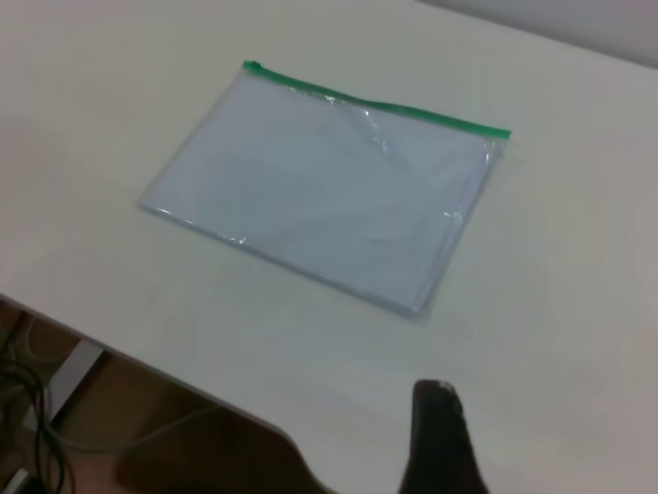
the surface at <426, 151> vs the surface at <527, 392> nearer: surface at <527, 392>
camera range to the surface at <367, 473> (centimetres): 48.3
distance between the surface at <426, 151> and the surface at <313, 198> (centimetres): 13.0
